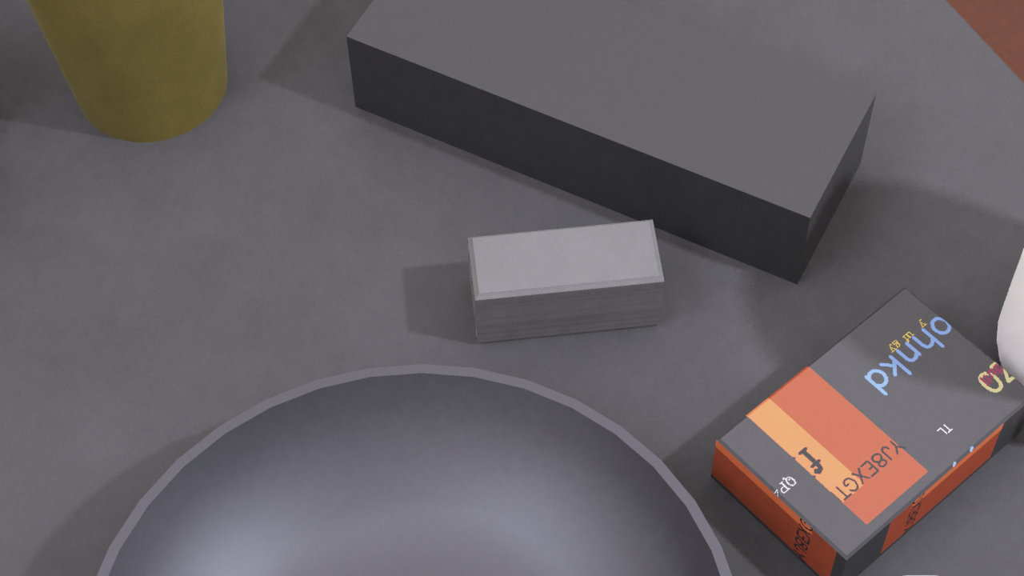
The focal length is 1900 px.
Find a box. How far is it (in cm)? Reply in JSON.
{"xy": [870, 437], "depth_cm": 53.5}
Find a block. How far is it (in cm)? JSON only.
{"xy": [566, 281], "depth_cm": 56.3}
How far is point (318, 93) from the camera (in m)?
0.639
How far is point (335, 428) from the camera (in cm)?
54.0
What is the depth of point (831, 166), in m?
0.574
